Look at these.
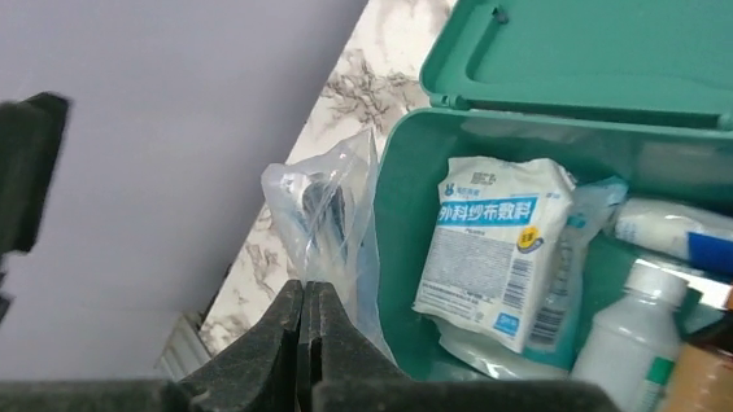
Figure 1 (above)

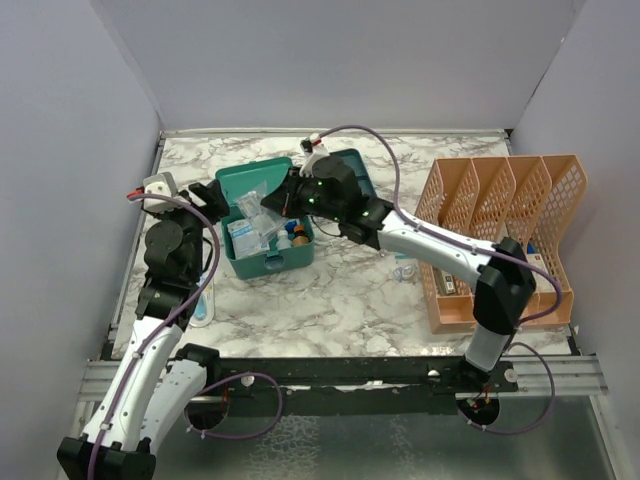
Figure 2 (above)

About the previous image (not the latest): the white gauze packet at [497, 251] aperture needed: 3.1 in.
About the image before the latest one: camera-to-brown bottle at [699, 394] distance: 9.7 in.
